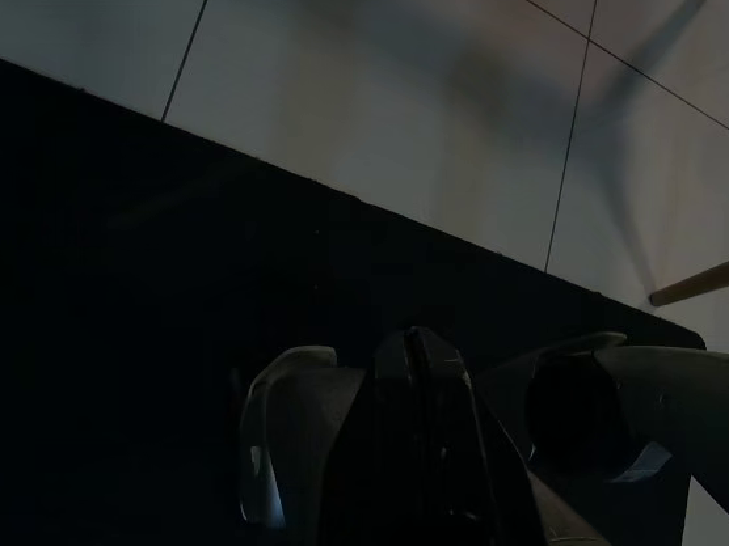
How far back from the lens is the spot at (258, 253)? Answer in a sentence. From the viewpoint of this photo, the spot at (258, 253) is 46.9 centimeters away.
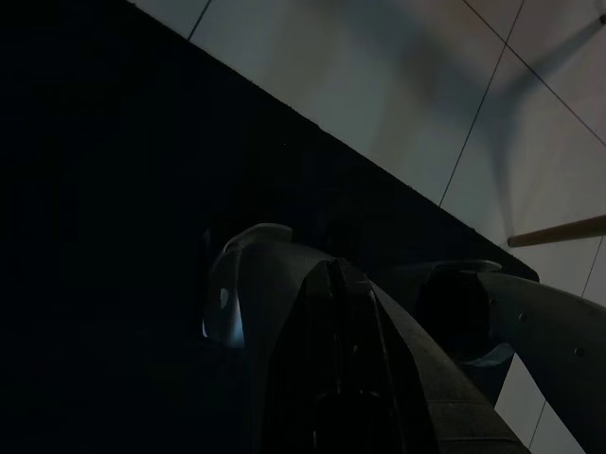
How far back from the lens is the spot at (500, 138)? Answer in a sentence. From the viewpoint of this photo, the spot at (500, 138) is 88.2 centimeters away.
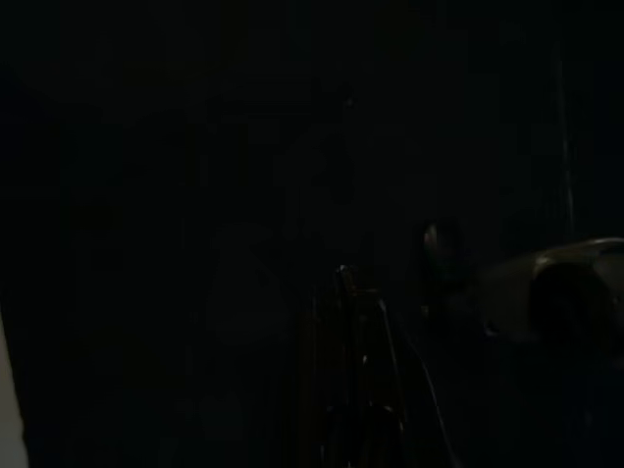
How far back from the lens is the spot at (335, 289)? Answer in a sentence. From the viewpoint of this photo, the spot at (335, 289) is 9.1 centimeters away.
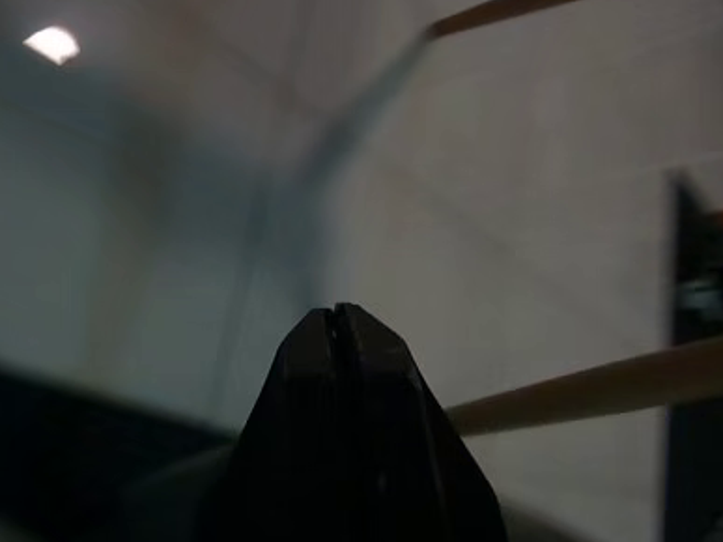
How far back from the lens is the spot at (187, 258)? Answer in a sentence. From the viewpoint of this photo, the spot at (187, 258) is 81.5 centimeters away.
